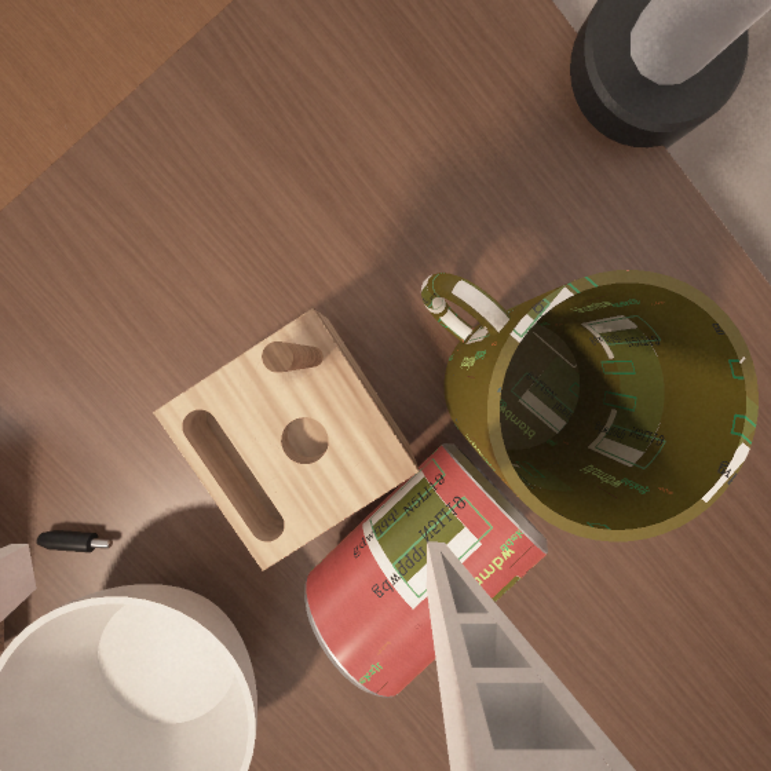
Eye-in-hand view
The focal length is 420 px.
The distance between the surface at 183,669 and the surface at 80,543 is 9.9 centimetres.
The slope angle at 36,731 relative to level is 68°.
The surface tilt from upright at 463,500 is 55°.
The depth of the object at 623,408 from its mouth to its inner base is 11.2 centimetres.
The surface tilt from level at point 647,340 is 89°.
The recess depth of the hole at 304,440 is 1.4 centimetres.
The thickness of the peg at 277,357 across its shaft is 0.9 centimetres.
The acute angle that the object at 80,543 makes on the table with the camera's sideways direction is 5°.
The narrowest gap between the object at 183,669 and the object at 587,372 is 15.6 centimetres.
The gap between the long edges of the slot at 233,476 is 1.6 centimetres.
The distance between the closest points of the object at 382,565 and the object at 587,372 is 0.5 centimetres.
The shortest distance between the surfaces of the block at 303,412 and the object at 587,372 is 2.8 centimetres.
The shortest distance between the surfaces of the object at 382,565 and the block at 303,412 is 0.5 centimetres.
